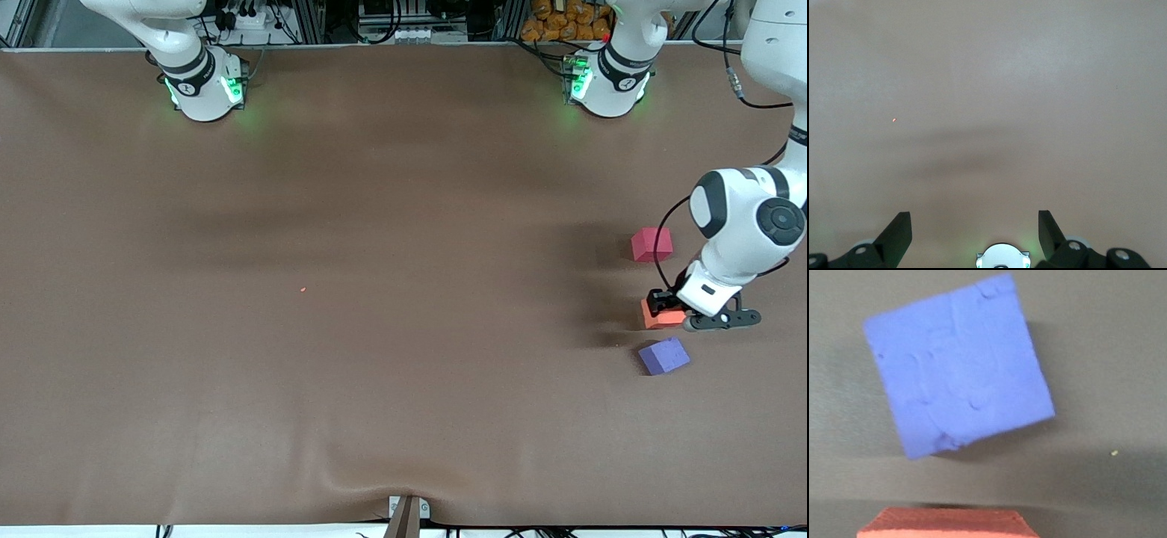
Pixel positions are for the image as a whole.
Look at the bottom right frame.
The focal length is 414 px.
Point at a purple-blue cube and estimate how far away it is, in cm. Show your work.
Position in the image: (958, 366)
Edge pixels: (886, 392), (1031, 343)
Apparent span = √((1031 − 886)² + (392 − 343)²) = 153 px
Actual span ≈ 5.9 cm
Distance = focal length × actual span ÷ apparent span = 414 × 5.9 ÷ 153 = 16.0 cm
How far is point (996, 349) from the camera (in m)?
0.160
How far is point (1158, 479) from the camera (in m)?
0.219
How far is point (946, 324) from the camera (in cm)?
15.9
